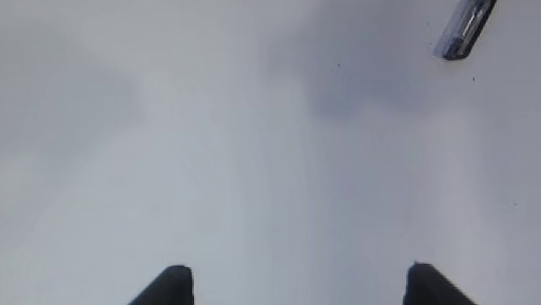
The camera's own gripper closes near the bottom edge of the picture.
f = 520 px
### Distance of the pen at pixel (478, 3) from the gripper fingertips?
Looks like 8.9 inches.

